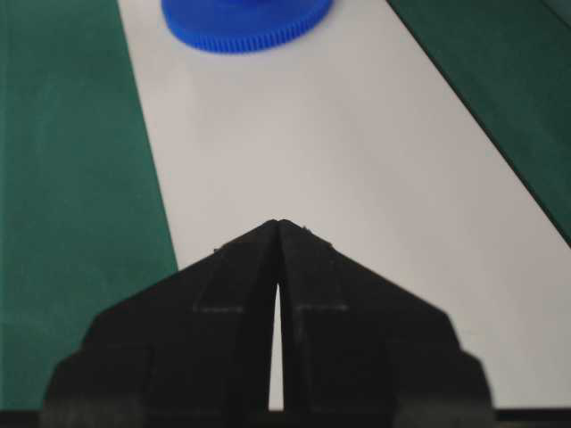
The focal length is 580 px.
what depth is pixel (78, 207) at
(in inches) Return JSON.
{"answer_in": 15.9}
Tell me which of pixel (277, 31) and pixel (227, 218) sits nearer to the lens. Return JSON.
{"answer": "pixel (227, 218)"}
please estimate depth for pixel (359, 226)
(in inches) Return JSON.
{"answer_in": 13.8}
